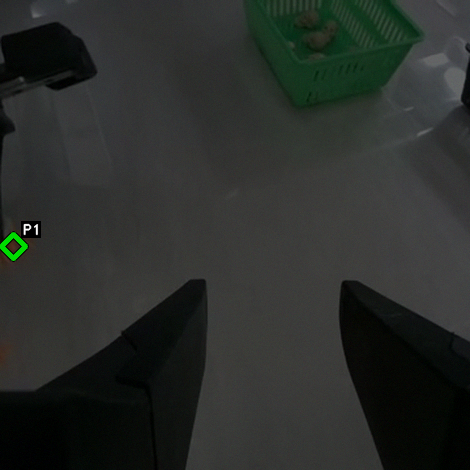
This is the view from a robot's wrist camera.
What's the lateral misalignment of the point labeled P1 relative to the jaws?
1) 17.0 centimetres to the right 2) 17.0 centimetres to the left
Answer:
2
